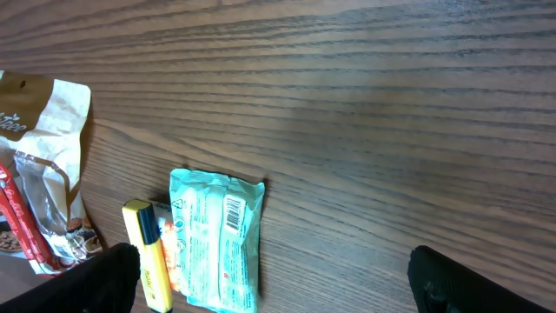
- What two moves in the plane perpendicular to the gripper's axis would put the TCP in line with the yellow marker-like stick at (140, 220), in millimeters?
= 108 to the left; 68 down
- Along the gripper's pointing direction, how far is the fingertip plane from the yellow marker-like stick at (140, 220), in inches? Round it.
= 4
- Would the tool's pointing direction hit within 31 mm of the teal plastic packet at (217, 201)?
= no
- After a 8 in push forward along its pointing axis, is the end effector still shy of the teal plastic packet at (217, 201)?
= no
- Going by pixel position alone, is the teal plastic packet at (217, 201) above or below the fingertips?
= above
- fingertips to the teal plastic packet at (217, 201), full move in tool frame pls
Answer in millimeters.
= 45 to the left; 50 down; 109 forward
